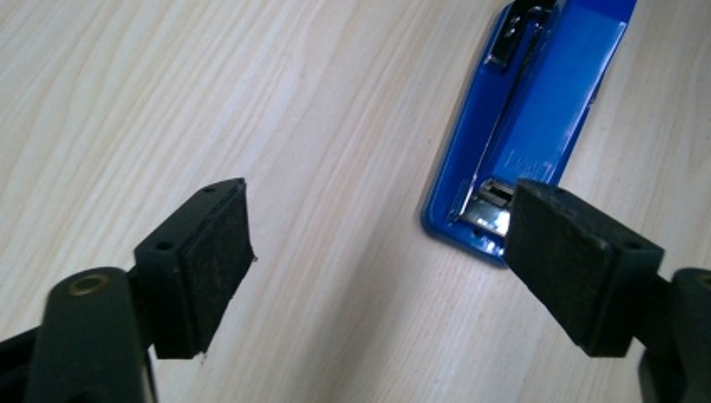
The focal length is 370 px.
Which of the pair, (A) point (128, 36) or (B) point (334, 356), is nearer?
(B) point (334, 356)

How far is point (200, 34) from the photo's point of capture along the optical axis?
0.626ft

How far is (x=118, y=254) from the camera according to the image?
16.5 cm

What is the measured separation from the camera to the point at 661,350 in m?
0.065

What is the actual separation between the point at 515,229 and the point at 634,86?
14.9 cm

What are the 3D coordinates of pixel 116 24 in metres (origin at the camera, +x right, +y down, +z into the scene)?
(-0.127, -0.094, 0.192)

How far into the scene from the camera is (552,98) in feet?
0.453

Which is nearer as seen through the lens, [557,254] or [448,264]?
[557,254]

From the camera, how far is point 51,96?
0.182 metres

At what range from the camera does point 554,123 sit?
0.453 feet

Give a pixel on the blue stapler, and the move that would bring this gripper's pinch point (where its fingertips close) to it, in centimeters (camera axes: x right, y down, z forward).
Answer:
[535, 108], offset (5.9, -3.8, 2.7)

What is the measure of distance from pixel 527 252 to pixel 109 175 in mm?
182

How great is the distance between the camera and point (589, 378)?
15.5cm

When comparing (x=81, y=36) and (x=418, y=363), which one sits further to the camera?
(x=81, y=36)

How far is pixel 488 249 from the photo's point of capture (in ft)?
0.515

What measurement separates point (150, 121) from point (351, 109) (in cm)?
10.0

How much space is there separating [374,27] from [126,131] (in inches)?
5.39

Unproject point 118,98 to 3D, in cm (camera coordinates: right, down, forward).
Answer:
(-12.0, -5.2, 18.2)
